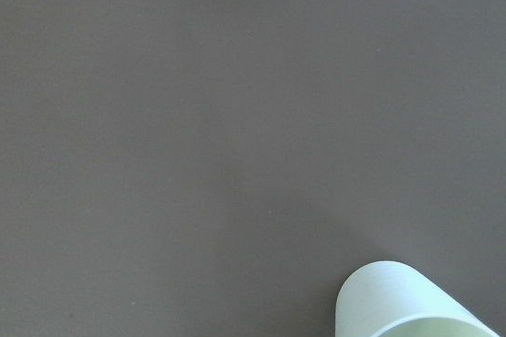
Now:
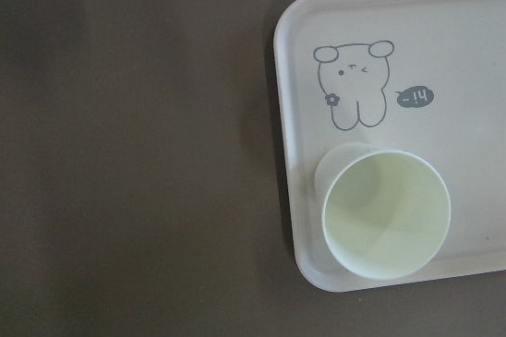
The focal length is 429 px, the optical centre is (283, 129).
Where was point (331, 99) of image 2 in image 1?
out of view
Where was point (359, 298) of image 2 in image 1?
out of view
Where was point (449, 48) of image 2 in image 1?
out of view
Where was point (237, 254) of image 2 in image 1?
out of view
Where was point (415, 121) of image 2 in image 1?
out of view
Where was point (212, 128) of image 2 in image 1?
out of view
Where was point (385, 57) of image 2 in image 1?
out of view
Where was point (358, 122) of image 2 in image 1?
out of view
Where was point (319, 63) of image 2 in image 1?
out of view
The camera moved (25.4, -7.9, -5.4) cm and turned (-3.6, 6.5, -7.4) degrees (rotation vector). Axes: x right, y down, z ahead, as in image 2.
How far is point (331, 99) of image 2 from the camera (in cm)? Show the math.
In image 1: out of view, so can't triangulate
Estimated depth ≈ 31.7 cm
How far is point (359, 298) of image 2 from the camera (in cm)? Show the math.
In image 1: out of view, so can't triangulate
Estimated depth ≈ 34.2 cm
